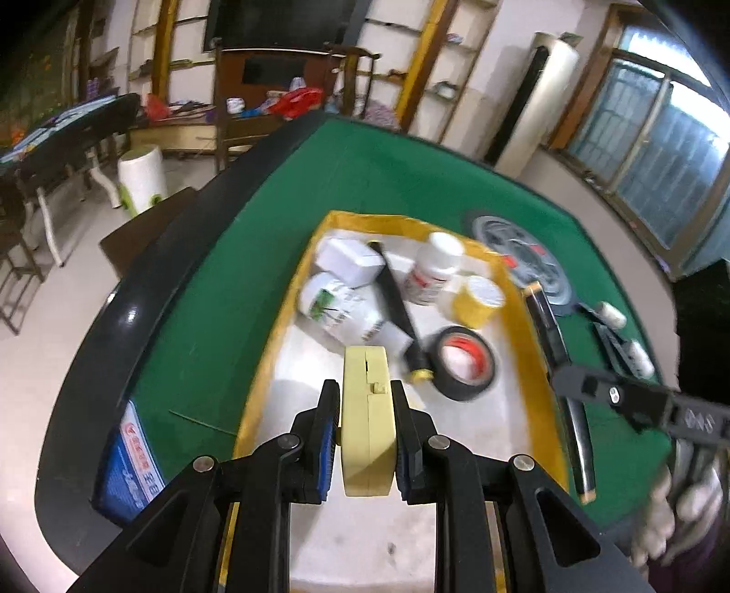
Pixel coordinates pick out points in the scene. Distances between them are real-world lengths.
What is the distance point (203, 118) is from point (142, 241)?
1712 mm

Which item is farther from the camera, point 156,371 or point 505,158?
point 505,158

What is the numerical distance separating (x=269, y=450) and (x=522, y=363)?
0.209 metres

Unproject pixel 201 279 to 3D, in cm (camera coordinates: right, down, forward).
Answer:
(-13.0, -2.9, 20.3)

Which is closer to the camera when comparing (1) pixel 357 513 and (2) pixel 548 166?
(1) pixel 357 513

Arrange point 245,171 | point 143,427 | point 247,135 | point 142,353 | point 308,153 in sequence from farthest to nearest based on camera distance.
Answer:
1. point 247,135
2. point 308,153
3. point 245,171
4. point 142,353
5. point 143,427

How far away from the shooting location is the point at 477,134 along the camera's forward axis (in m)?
1.818

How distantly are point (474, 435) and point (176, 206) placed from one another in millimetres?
878

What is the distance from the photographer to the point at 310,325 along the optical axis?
199 millimetres

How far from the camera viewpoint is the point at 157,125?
137.0 cm

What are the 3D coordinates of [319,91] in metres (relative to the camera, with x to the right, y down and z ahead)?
(-0.286, -1.560, 1.479)

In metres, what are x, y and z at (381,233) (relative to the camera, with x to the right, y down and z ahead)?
(0.020, -0.079, 0.261)

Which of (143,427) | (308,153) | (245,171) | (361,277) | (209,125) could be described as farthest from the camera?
(209,125)

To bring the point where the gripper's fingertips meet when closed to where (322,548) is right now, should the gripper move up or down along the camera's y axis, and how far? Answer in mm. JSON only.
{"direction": "down", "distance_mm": 93}

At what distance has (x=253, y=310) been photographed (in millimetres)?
200

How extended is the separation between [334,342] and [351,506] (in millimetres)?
111

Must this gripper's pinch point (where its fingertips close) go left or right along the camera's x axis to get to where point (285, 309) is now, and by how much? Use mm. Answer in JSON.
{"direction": "left", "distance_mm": 47}

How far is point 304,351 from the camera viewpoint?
0.186 metres

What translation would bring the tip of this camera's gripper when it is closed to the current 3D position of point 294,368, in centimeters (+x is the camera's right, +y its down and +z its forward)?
(-4.3, 0.0, 4.6)

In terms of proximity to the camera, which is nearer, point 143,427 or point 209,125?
point 143,427

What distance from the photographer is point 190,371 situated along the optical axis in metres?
0.159

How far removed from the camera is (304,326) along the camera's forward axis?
0.197 meters

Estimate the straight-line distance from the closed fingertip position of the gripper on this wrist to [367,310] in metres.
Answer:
0.063

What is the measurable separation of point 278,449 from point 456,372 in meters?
0.170

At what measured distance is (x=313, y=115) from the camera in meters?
0.556

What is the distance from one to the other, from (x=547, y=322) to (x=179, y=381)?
0.226 m

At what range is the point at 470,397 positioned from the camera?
0.190 meters
